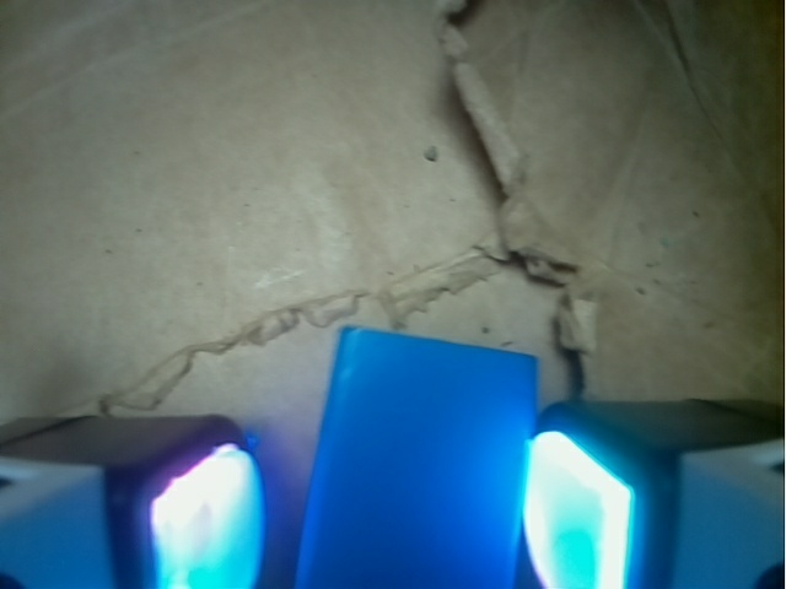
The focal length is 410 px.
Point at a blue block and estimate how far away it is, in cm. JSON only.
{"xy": [415, 497], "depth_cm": 6.3}
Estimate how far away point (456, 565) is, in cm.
6.1
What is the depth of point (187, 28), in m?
0.074
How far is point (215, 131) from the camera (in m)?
0.073
